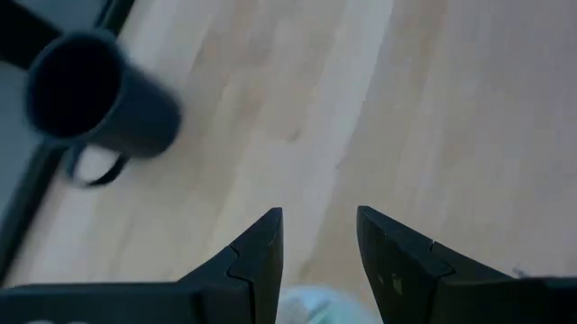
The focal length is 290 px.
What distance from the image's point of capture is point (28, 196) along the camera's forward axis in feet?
1.04

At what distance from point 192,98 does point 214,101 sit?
26 millimetres

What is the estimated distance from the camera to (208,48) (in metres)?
0.32

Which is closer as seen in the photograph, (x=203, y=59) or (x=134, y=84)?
(x=134, y=84)

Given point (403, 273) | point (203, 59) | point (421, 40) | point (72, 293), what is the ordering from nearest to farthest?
point (72, 293) → point (403, 273) → point (421, 40) → point (203, 59)

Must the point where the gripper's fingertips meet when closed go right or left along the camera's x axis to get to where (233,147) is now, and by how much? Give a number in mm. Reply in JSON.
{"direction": "left", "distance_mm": 67}

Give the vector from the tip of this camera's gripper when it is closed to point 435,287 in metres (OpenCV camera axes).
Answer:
(0.019, 0.006, -0.051)

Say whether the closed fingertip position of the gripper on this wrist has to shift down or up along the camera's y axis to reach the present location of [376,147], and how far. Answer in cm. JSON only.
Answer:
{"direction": "up", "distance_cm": 3.5}

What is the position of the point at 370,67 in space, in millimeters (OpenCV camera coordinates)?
(77, -94, 282)

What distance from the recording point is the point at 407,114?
0.27 m

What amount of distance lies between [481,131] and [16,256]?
19.05 inches

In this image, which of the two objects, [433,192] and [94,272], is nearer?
[433,192]

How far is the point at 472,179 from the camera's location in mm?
245

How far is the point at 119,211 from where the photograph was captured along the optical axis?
0.30m

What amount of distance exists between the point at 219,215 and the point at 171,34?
22.0 cm

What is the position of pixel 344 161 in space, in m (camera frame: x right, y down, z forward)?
(0.049, -0.003, 0.269)

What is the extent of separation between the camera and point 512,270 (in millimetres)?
226

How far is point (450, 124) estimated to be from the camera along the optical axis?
0.843 feet

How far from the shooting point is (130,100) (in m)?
0.23

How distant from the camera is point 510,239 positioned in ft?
0.76

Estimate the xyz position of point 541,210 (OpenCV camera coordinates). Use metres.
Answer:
(0.200, 0.036, 0.230)

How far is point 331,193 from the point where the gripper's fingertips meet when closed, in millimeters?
158

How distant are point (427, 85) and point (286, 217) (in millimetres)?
179

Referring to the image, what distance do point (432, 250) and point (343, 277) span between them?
0.638 ft

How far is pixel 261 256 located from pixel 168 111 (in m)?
0.26

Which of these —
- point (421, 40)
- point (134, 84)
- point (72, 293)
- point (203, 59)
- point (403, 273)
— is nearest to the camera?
point (72, 293)

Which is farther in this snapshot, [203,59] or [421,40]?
[203,59]
